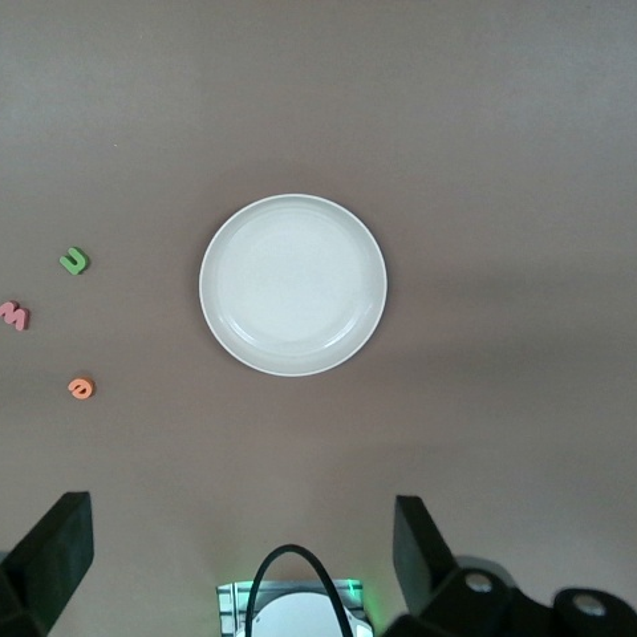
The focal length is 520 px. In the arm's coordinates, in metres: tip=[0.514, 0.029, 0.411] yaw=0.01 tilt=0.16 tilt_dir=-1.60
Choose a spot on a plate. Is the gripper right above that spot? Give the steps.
Plate: at (292, 278)
Going straight down, the gripper lands at: (270, 274)
Error right in the picture ≈ 0.024 m
Error up in the picture ≈ -0.005 m
Picture right, in the arm's axes = (cos(yaw), sin(yaw)) = (cos(0.01), sin(0.01)) = (1.000, 0.010)
Picture up, in the arm's axes = (-sin(yaw), cos(yaw)) = (-0.010, 1.000)
Move = error right × picture right + error up × picture up = 0.024 × (1.000, 0.010) + (-0.005) × (-0.010, 1.000) = (0.024, -0.005) m
Target = tip + move = (0.514, 0.029) + (0.024, -0.005) = (0.538, 0.024) m
Length of the move = √(0.024² + (-0.005)²) = 0.025 m
Lined up (within 0.02 m)? 0.025 ≥ 0.02, so no
